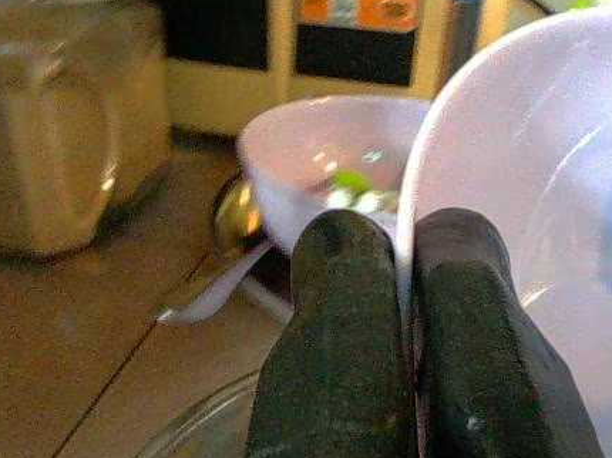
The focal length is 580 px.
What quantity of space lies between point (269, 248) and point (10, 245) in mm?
118

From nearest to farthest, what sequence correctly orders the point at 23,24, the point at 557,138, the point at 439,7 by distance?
the point at 557,138, the point at 23,24, the point at 439,7

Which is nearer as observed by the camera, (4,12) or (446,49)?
(4,12)

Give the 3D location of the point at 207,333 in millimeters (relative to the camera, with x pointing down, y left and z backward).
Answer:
(43, 40, -243)

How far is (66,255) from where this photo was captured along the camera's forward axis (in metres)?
0.285

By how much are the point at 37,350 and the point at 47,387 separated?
2.1 centimetres

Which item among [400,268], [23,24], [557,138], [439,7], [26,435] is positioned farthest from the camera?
[439,7]

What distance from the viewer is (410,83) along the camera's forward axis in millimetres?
328

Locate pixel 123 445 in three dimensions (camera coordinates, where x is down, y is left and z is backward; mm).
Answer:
(72, 60, -198)

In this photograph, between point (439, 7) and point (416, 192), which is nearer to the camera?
point (416, 192)

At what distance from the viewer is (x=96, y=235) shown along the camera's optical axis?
0.285m

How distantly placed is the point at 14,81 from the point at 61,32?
1.05 inches

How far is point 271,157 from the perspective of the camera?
266 millimetres

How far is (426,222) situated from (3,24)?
202mm

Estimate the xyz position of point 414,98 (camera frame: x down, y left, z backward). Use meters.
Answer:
(-0.077, -0.064, -0.332)

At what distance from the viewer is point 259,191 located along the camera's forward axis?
236 mm

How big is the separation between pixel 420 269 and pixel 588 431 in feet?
0.105

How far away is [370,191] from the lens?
21.0 cm

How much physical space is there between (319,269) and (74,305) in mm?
206

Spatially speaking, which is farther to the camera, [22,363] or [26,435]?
[22,363]

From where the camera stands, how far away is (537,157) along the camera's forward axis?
5.36 inches

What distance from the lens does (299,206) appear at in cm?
21.6

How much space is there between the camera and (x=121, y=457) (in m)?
0.195
